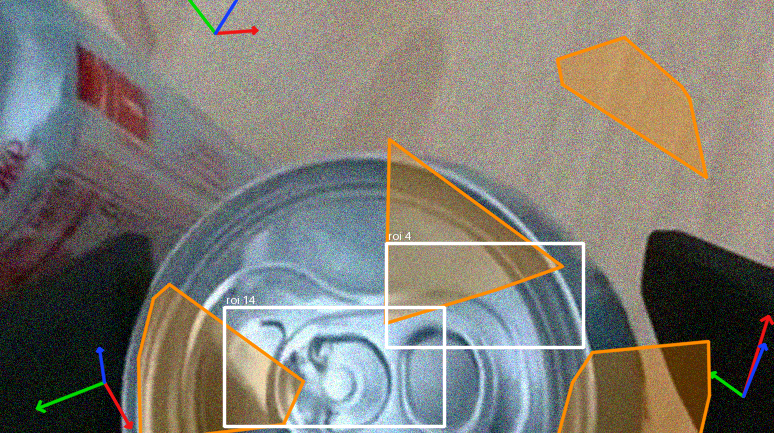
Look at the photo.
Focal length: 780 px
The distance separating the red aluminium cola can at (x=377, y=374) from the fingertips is 28 millimeters.
